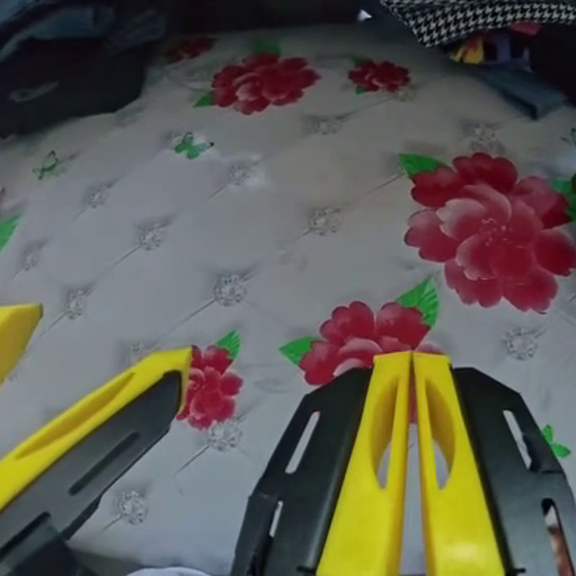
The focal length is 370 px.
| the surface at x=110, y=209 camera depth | 47 cm |
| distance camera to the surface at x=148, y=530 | 31 cm |
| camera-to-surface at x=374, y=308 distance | 36 cm |
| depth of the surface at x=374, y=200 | 41 cm |
